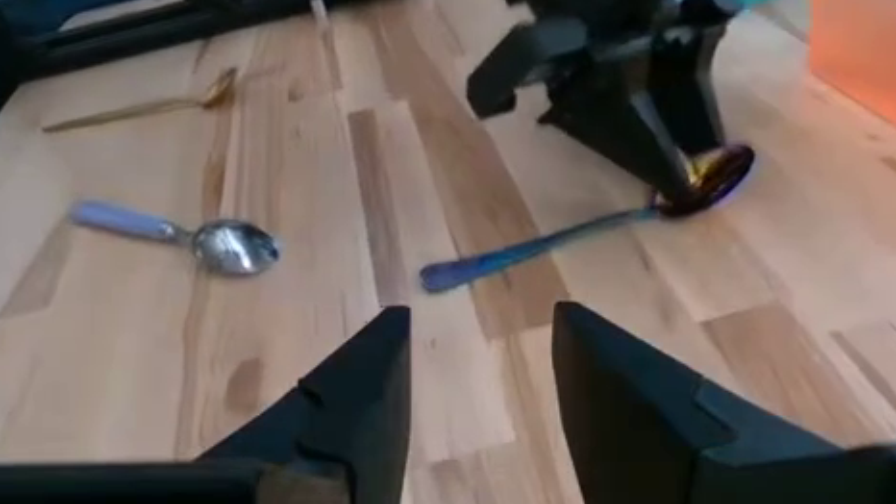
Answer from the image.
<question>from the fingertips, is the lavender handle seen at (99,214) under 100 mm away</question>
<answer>no</answer>
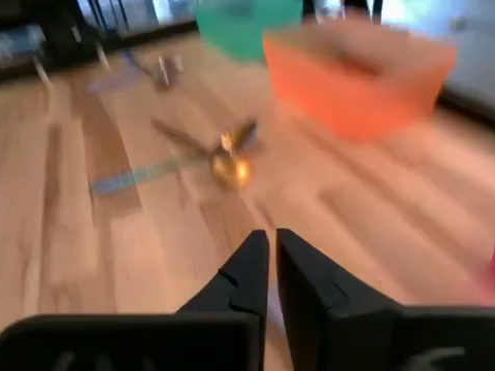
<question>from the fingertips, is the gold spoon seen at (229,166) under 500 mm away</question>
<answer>yes</answer>
